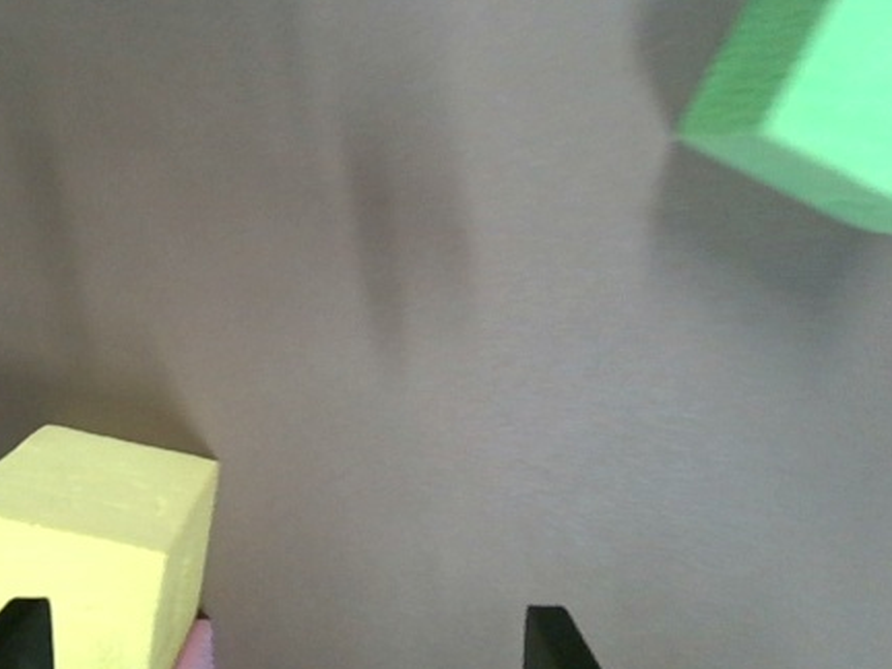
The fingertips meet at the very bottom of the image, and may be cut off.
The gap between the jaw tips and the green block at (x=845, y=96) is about 15.8 cm.
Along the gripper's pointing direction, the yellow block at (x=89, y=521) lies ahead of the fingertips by 4.0 cm.
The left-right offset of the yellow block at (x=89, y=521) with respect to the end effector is 5.4 cm to the left.
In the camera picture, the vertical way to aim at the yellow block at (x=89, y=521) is up.
